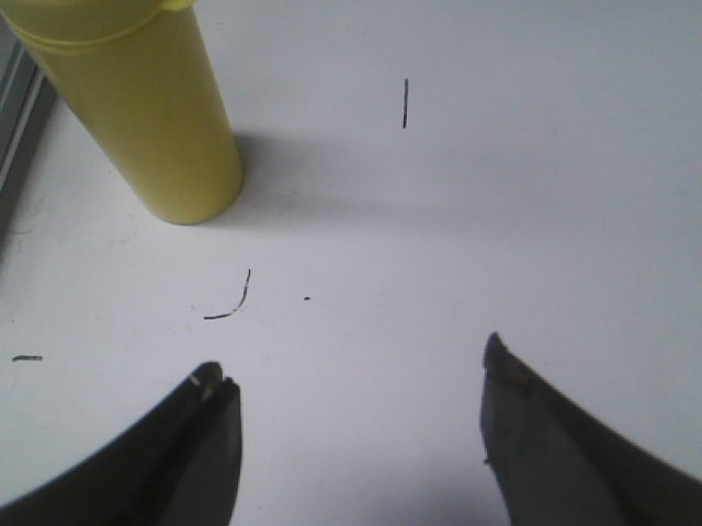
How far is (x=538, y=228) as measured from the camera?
32.0cm

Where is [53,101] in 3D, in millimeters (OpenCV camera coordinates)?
(-186, -94, 344)

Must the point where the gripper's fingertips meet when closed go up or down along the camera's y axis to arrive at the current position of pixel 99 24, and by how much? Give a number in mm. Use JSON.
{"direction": "up", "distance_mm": 106}

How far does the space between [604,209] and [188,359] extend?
25.5cm

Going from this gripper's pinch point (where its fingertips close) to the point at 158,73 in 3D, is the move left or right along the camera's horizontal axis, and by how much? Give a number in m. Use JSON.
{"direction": "left", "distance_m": 0.075}

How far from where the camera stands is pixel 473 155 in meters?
0.34

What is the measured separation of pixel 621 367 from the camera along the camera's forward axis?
28.8 centimetres

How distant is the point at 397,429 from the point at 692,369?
16.0cm

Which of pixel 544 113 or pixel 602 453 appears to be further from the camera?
pixel 544 113

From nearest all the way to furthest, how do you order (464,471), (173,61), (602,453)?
(602,453) → (173,61) → (464,471)

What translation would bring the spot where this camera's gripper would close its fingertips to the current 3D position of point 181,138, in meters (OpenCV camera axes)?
(-0.078, -0.082, 0.129)

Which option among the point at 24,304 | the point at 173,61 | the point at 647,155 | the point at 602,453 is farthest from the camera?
the point at 647,155

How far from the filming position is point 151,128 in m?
0.23

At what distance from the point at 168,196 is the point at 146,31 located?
0.11m

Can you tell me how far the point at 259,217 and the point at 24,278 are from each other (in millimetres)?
132

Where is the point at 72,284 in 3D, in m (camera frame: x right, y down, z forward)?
(-0.151, 0.019, 0.300)

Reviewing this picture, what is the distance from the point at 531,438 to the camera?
0.290 feet

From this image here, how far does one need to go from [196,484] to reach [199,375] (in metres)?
0.02

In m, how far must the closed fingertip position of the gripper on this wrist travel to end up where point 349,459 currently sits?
0.17

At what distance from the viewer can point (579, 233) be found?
318 mm

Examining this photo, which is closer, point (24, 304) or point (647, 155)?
point (24, 304)

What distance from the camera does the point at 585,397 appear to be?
282mm

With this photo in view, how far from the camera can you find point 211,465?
0.10m

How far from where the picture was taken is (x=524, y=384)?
0.10 m

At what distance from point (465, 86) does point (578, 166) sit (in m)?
0.09

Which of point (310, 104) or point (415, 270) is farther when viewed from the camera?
point (310, 104)

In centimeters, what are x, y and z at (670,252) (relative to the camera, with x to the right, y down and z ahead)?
(18.6, 0.1, 31.5)
